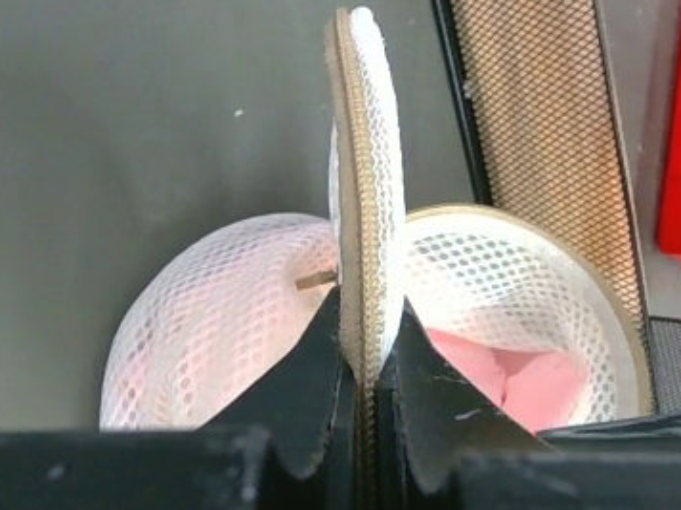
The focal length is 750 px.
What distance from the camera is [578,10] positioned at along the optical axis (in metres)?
0.341

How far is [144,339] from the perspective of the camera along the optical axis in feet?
0.908

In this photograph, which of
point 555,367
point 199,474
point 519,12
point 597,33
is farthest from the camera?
point 519,12

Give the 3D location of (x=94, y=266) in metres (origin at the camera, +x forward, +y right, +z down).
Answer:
(0.282, -0.092, 0.004)

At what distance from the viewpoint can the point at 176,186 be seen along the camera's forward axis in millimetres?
303

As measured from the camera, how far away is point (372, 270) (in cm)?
11.3

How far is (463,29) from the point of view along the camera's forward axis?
0.394 meters

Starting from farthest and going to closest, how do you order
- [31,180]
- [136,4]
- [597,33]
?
[597,33], [136,4], [31,180]

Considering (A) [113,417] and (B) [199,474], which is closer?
(B) [199,474]

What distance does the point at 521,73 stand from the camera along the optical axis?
37.4cm

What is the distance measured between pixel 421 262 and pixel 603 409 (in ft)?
0.310

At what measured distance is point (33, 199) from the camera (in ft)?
0.873

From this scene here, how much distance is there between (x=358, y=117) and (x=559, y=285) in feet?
0.686

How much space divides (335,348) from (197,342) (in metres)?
0.170

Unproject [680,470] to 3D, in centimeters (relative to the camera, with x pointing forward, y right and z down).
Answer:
(3.3, 1.5, 1.0)

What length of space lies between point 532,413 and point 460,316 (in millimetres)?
49

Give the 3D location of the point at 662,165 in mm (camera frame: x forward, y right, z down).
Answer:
(592, 261, -73)

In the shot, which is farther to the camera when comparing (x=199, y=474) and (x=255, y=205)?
(x=255, y=205)

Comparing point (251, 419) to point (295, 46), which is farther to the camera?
point (295, 46)

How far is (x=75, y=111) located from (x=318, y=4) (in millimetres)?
131

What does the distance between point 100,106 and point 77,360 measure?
95mm

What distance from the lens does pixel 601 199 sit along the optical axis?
14.66 inches

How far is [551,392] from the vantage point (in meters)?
0.308
